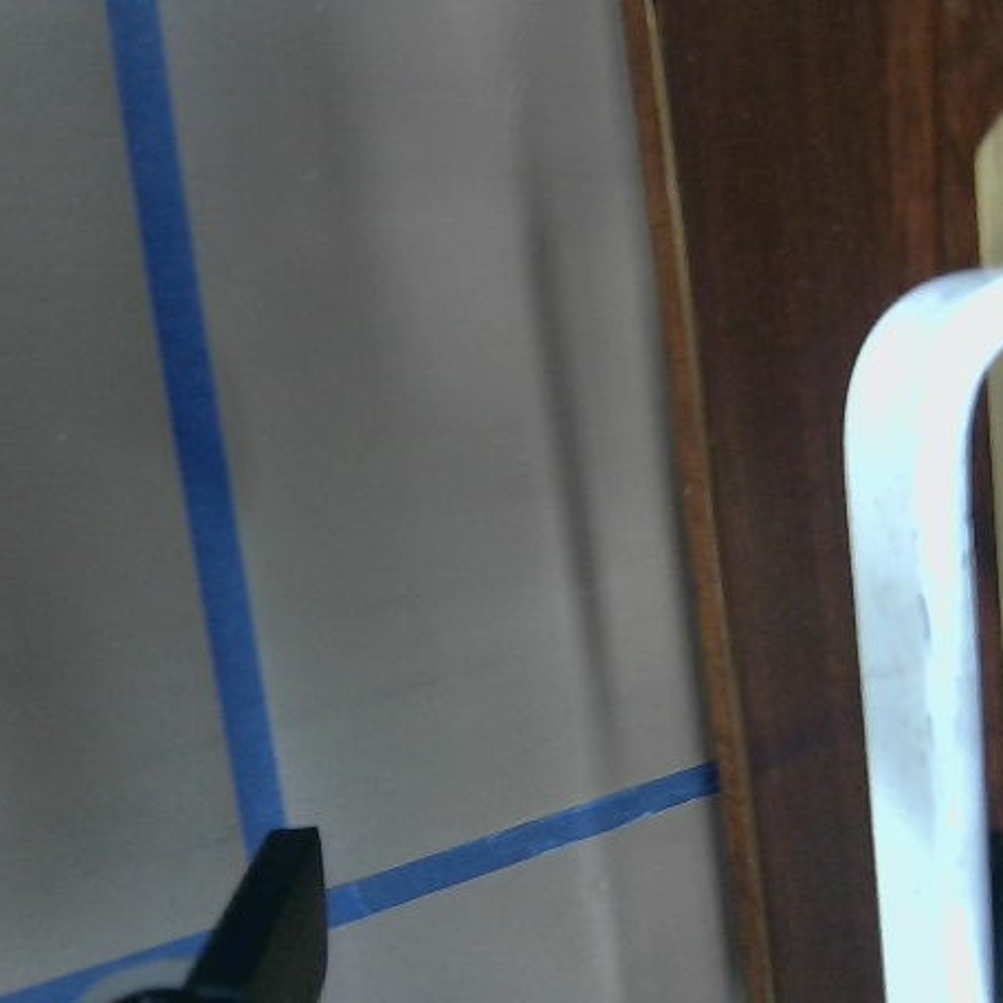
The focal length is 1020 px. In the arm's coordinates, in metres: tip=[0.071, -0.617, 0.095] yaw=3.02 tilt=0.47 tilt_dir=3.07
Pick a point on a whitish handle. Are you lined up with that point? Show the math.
Whitish handle: pixel (918, 605)
Spot straight below the gripper: (410, 680)
Gap right in the picture ~ 0.017 m
Gap up in the picture ~ 0.043 m
Picture right, in the arm's axes = (cos(yaw), sin(yaw)) = (cos(3.02), sin(3.02)) = (-0.993, 0.121)
Picture up, in the arm's axes = (-sin(yaw), cos(yaw)) = (-0.121, -0.993)
Move = gap right * picture right + gap up * picture up = 0.017 * (-0.993, 0.121) + 0.043 * (-0.121, -0.993) = (-0.022, -0.041) m
Goal = tip + move = (0.071, -0.617) + (-0.022, -0.041) = (0.049, -0.658) m
Length of the move = sqrt((-0.022)**2 + (-0.041)**2) = 0.047 m
Lined up (within 0.02 m)? 0.047 >= 0.02, so no
